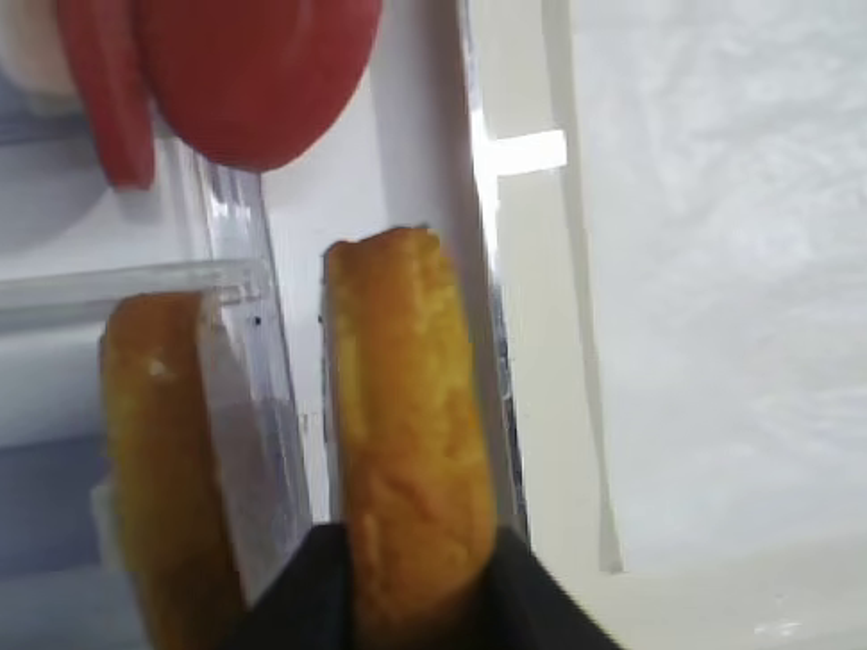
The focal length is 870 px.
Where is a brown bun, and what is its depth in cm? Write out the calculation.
Location: (413, 447)
Edges: (351, 539), (494, 529)
Apparent size = √((494 - 351)² + (539 - 529)²) = 143 px
True size ≈ 1.7 cm
Depth = focal length · true size / apparent size = 870 · 1.7 / 143 = 10.3 cm
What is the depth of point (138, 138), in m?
0.19
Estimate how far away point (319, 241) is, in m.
0.24
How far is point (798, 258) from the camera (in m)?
0.26
